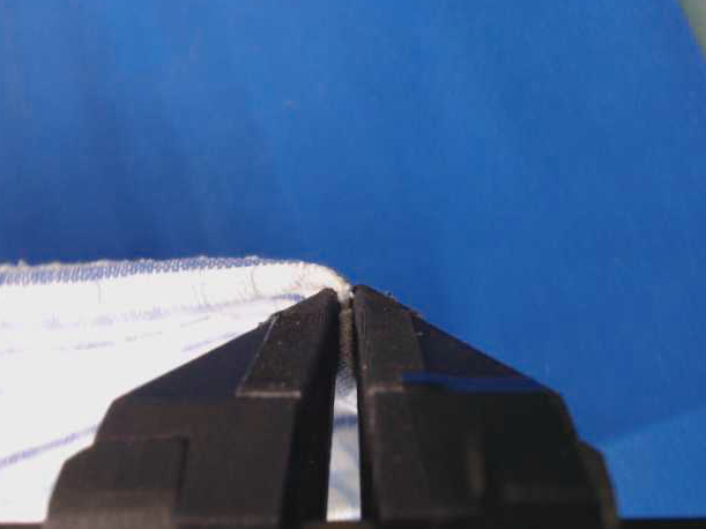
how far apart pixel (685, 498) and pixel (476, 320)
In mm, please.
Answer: 92
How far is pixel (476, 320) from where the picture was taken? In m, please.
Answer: 0.265
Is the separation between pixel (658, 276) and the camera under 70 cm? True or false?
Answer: true
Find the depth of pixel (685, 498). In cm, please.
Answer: 25.3
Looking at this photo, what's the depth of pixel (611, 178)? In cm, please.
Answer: 28.2
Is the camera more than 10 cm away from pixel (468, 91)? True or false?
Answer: true
